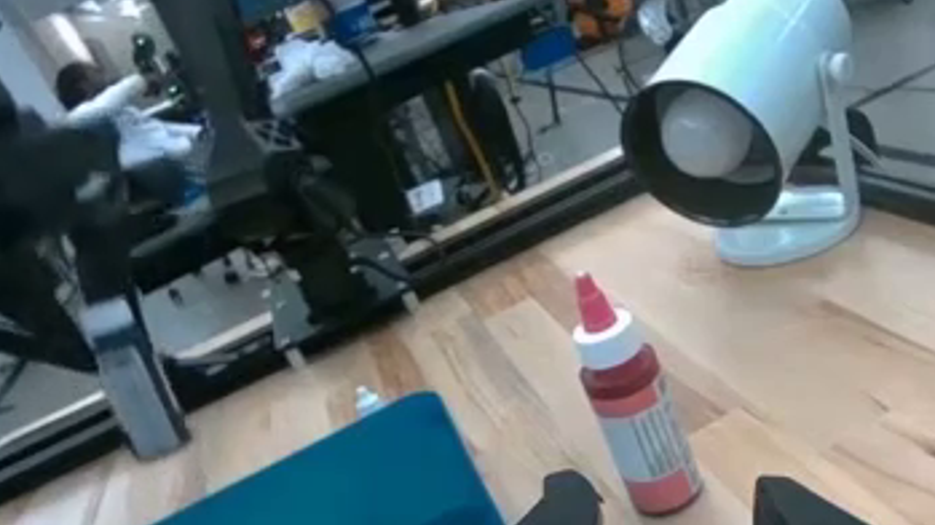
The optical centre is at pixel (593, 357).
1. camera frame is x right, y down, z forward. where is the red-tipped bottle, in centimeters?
(1.2, 1.0, 36.9)
